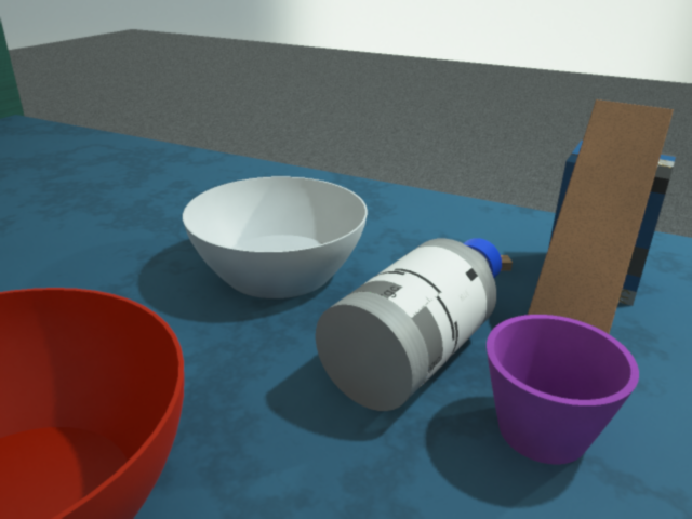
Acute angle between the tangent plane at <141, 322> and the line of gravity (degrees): 7
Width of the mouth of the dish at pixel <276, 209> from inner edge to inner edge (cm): 12.3
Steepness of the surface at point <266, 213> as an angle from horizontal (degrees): 61
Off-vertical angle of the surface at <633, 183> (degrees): 44
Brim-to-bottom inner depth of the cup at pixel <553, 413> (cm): 4.4
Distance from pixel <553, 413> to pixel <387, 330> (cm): 7.9
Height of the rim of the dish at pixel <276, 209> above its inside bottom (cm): 4.1
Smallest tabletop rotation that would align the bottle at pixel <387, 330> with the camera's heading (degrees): 37
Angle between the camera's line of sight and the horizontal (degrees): 29
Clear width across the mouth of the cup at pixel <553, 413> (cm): 6.0
